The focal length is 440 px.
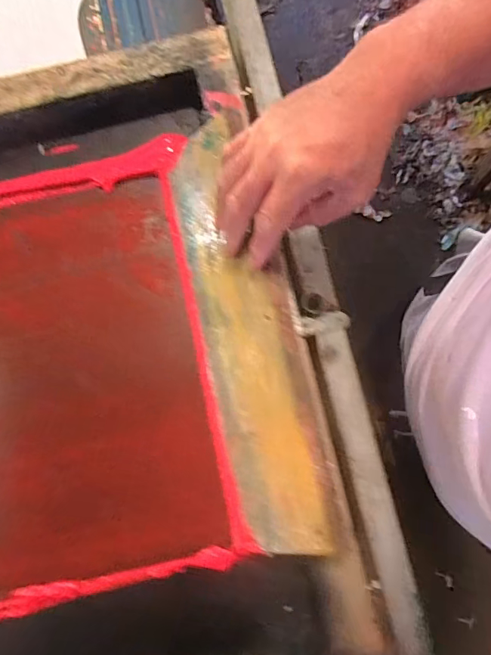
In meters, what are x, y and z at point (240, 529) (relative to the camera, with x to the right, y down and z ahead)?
(-0.004, 0.181, 0.390)

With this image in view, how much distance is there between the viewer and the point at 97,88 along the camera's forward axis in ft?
1.513

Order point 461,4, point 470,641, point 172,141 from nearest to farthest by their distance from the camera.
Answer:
1. point 461,4
2. point 172,141
3. point 470,641

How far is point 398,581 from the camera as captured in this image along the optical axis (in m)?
0.408

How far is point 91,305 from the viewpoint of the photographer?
45.6 centimetres

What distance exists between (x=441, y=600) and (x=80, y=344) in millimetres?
1323

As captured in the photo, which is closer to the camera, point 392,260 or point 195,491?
point 195,491

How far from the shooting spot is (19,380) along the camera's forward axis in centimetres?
44.7

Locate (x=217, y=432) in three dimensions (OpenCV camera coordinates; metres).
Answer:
(-0.027, 0.099, 0.412)

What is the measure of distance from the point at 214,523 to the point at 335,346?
0.685ft

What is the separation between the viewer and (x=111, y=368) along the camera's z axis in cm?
44.8

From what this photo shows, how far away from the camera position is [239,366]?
1.289 feet

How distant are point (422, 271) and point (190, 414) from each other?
4.285 ft

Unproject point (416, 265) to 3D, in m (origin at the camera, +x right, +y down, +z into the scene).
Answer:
(0.597, -0.218, 1.521)

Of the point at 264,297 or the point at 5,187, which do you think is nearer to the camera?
the point at 264,297

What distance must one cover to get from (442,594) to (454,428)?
1.222 metres

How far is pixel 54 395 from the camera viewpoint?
1.447ft

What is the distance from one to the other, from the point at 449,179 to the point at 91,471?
1497 millimetres

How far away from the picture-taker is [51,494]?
421 millimetres

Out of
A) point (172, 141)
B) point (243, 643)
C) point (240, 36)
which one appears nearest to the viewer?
point (243, 643)

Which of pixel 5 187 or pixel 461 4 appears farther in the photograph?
pixel 5 187

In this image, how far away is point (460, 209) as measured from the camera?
1454 mm

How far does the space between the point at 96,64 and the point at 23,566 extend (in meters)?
0.511
